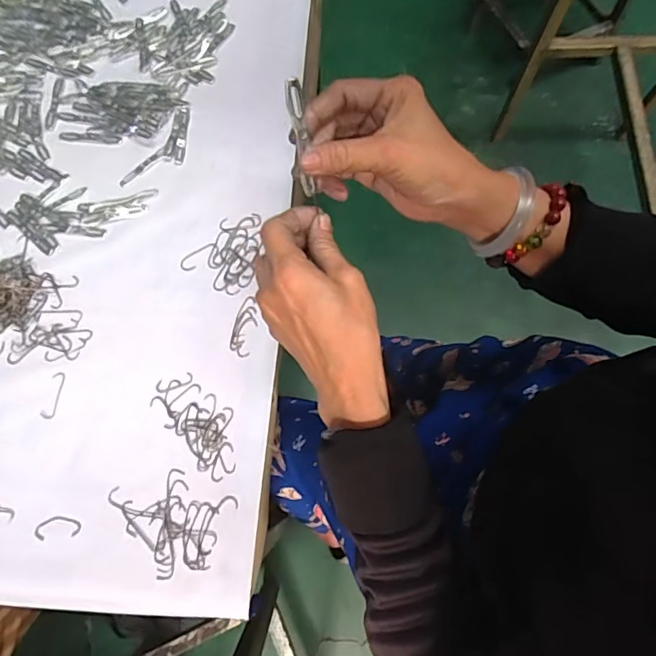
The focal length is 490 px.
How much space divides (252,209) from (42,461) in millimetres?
308

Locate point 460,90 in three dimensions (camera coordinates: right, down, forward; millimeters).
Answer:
(412, -741, 1542)

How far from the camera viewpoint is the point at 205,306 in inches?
18.76

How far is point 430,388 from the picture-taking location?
70.2cm

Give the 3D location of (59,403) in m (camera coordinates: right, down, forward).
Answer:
(-0.248, 0.070, 0.449)

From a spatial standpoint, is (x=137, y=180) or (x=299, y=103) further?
(x=137, y=180)

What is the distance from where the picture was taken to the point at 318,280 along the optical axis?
0.29 meters

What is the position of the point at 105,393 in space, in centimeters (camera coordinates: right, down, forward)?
(-20.7, 6.1, 45.3)

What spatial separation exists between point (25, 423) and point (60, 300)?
12.0 centimetres

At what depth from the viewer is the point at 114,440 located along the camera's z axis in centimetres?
44.1

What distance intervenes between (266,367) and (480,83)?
1.44m

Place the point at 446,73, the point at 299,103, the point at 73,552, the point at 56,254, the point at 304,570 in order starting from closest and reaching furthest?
the point at 299,103
the point at 73,552
the point at 56,254
the point at 304,570
the point at 446,73

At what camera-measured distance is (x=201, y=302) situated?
1.568 feet

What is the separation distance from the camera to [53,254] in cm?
49.2

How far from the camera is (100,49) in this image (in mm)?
566

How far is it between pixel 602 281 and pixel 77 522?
464 mm

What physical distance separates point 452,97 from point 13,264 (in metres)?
1.43

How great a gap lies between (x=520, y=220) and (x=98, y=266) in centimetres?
39.3

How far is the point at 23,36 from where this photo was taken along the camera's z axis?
1.858ft

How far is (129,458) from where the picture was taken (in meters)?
0.44

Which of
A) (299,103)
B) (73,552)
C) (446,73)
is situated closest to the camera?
(299,103)

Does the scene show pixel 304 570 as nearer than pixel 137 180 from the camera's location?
No

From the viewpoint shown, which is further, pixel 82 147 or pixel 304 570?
pixel 304 570
